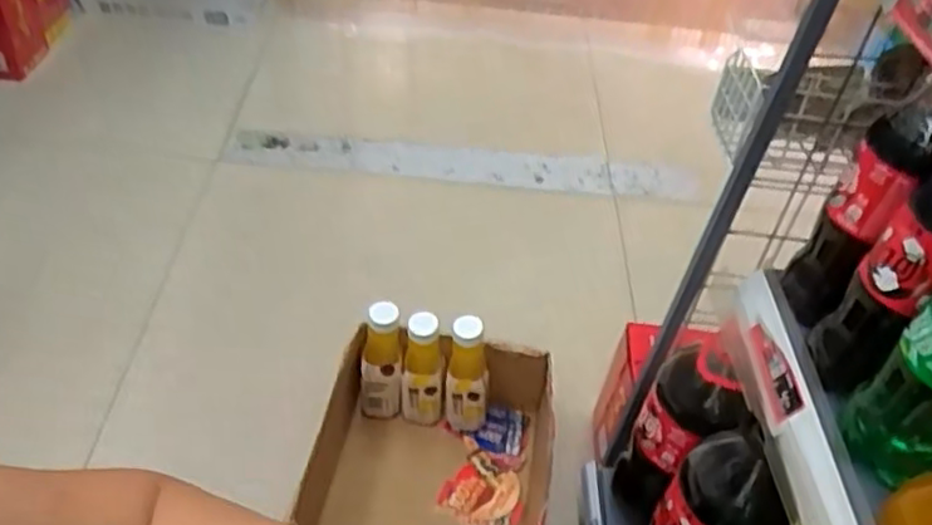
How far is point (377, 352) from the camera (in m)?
1.004
